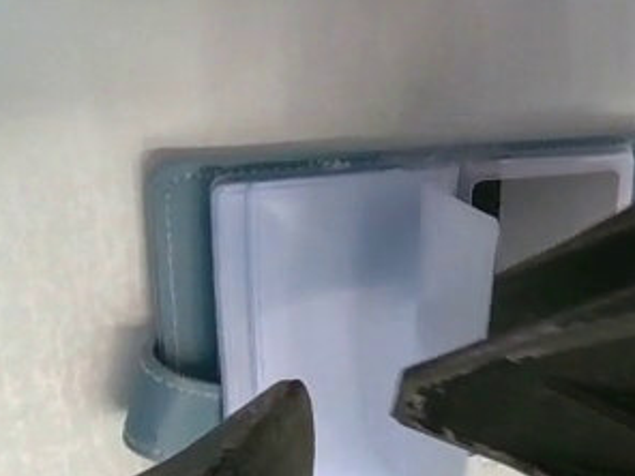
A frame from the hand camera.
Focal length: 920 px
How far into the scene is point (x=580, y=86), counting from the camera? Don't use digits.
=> Twenty-seven centimetres.
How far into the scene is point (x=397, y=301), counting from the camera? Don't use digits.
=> Twenty-five centimetres.
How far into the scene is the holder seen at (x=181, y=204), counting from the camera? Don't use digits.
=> Twenty-two centimetres.
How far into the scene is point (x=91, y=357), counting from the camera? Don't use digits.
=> Twenty-two centimetres.
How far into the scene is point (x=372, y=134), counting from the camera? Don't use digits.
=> Twenty-four centimetres.
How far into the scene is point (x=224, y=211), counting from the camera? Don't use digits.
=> Twenty-two centimetres.
